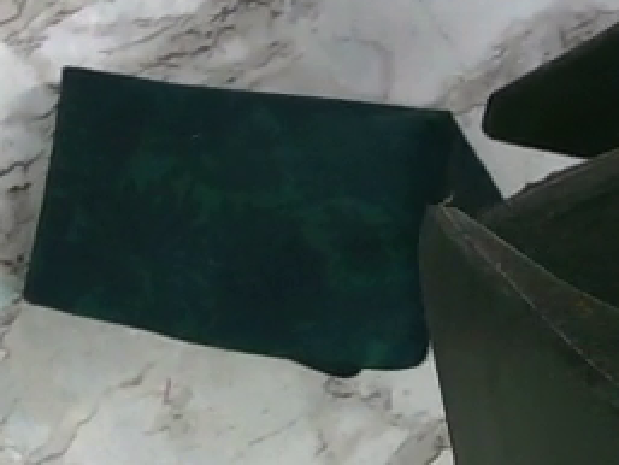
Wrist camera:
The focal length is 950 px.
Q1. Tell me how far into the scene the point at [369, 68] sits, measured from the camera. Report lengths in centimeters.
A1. 34.8 cm

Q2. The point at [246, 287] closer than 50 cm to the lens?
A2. Yes

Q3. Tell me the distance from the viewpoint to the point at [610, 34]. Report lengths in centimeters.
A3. 25.9 cm

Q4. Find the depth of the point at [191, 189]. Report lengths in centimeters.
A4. 25.7 cm

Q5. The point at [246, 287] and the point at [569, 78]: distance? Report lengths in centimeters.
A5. 10.7 cm

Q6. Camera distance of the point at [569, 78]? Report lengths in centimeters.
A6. 26.5 cm

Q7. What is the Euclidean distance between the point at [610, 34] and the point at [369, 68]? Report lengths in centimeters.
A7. 10.7 cm

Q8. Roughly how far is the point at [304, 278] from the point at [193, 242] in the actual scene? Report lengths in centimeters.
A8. 3.2 cm

